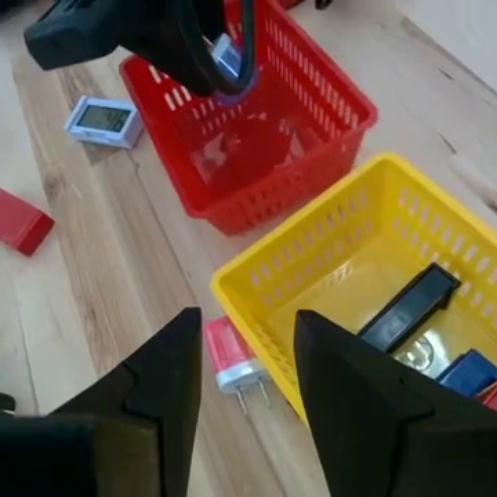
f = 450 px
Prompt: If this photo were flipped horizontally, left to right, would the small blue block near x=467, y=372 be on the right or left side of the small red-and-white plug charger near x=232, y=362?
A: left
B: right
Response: A

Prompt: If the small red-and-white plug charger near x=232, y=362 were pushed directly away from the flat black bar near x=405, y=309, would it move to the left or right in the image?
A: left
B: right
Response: A

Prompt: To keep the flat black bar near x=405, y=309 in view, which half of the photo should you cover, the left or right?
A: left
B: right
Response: A

